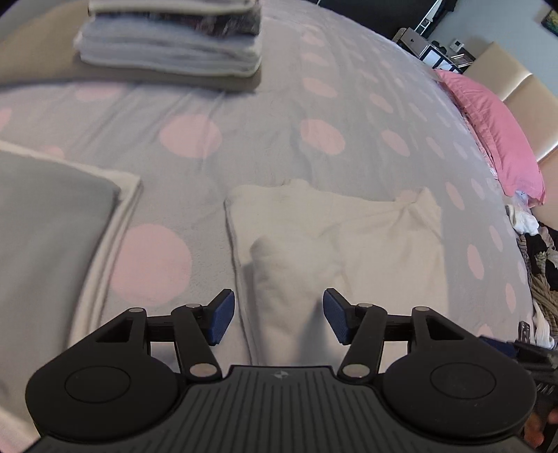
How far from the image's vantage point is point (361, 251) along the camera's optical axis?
24.9cm

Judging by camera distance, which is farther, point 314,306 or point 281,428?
point 314,306

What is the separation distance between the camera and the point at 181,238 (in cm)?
21.1

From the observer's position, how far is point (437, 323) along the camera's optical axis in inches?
3.13

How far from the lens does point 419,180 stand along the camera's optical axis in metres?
0.407

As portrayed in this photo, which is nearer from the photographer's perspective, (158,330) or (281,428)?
(281,428)

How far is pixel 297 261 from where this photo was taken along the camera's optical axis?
16.5cm

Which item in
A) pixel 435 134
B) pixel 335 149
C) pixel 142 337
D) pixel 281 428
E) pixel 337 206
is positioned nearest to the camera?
pixel 281 428

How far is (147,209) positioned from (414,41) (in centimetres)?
216.2

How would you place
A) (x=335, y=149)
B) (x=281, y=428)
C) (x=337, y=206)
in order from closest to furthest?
(x=281, y=428)
(x=337, y=206)
(x=335, y=149)

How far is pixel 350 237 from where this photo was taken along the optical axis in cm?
25.5

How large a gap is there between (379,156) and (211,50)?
0.294 metres

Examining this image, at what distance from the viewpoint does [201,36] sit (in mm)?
231

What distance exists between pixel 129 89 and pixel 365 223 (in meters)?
0.340

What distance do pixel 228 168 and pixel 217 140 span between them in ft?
0.134

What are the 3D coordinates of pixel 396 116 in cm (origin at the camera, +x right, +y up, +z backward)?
(26.3, 26.2, -50.5)

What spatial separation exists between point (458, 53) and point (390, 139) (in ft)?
6.575

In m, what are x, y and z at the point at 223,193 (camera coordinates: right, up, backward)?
(-0.054, 0.038, -0.246)

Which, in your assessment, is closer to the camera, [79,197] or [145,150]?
[79,197]

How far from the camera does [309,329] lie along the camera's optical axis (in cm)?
15.4

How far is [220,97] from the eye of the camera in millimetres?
308

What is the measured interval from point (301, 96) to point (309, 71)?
125 mm

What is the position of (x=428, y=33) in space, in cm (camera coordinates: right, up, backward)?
(145.0, 194.2, -165.2)
